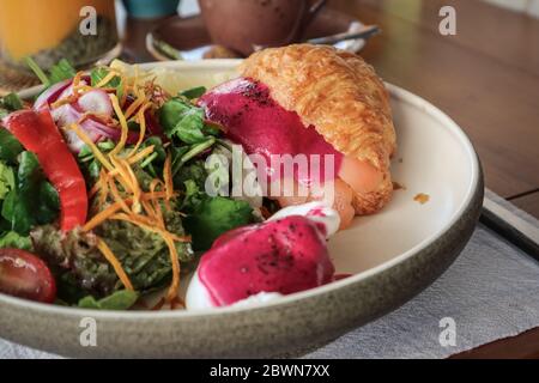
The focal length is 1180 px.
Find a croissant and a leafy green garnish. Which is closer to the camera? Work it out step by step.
Croissant: pixel (315, 116), depth ≈ 68.1 cm
Leafy green garnish: pixel (110, 301), depth ≈ 57.8 cm
Depths: 57.8 < 68.1
Closer to the camera: leafy green garnish
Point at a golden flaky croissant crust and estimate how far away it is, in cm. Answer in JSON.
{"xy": [333, 104], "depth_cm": 68.1}
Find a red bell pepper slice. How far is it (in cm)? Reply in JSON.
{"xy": [53, 162], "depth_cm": 62.4}
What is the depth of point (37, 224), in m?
0.616
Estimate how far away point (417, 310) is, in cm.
62.4
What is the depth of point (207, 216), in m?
0.638
